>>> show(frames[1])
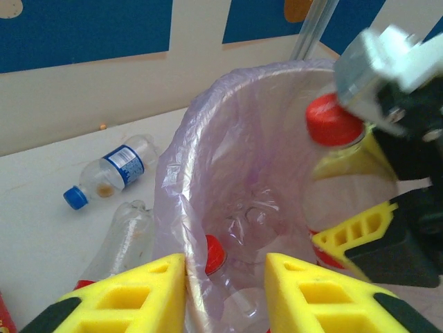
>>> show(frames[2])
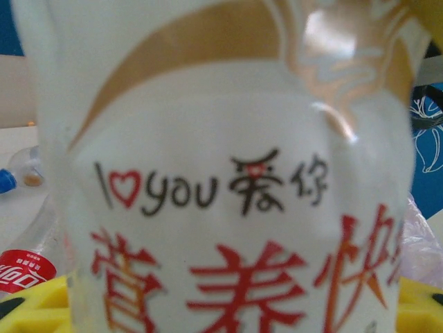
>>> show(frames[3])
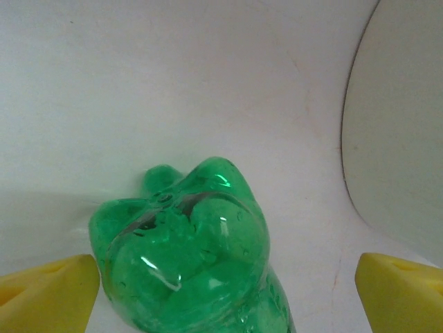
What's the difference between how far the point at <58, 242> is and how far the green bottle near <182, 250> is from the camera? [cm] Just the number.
3.1
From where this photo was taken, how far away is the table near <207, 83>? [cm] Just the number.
12.4
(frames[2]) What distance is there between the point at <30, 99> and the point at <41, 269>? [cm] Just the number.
34.9
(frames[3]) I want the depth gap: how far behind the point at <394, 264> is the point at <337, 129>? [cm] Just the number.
9.0
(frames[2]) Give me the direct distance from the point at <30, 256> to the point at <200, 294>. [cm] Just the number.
33.2
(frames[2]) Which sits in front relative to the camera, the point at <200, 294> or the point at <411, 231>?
point at <200, 294>
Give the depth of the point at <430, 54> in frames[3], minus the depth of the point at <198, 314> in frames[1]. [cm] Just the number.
4.0
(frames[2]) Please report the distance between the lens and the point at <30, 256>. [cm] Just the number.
29.7
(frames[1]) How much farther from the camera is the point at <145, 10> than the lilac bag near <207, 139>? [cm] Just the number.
26.9
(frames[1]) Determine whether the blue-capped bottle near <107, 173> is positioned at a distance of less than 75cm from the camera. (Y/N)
Y
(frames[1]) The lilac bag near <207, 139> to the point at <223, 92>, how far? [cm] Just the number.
3.2
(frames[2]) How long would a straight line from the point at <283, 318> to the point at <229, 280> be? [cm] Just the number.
1.6
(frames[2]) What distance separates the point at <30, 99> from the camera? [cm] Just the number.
50.0
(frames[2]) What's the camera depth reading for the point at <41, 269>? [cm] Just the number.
29.7
